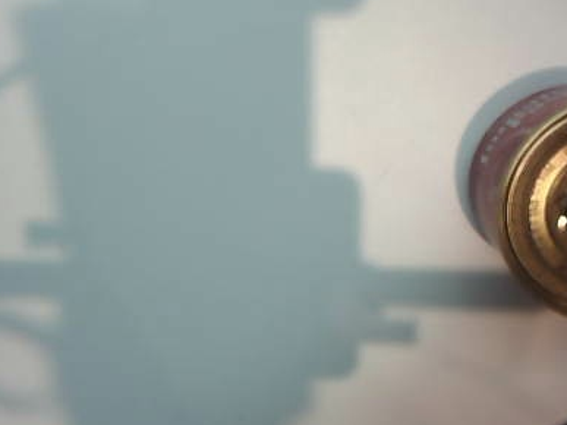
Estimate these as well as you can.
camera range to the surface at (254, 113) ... 19 cm.
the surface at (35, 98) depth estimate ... 19 cm.
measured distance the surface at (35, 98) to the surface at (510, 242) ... 13 cm.
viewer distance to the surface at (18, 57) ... 19 cm.
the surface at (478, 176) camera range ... 17 cm.
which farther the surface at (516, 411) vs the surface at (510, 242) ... The surface at (516, 411).
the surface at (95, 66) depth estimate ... 19 cm.
